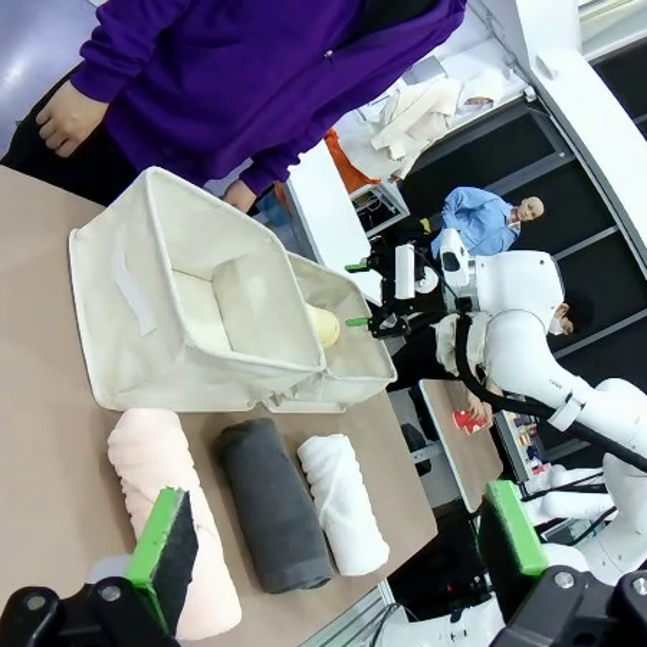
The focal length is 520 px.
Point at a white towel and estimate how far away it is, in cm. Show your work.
Location: (327, 456)
Edge pixels: (319, 438), (368, 573)
Size in pixels = sqrt((368 - 319)^2 + (573 - 438)^2) = 144 px
True size: about 20.8 cm
Depth = focal length * true size / size in pixels = 520 * 20.8 / 144 = 75.1 cm
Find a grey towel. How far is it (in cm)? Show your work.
Location: (276, 511)
Edge pixels: (245, 422), (301, 588)
Size in pixels = sqrt((301 - 245)^2 + (588 - 422)^2) = 175 px
True size: about 20.1 cm
Depth = focal length * true size / size in pixels = 520 * 20.1 / 175 = 59.7 cm
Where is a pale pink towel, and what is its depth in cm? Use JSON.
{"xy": [148, 444], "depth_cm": 43.9}
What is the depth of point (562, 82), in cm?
390.4
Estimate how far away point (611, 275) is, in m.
3.83
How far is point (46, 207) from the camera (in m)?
0.52
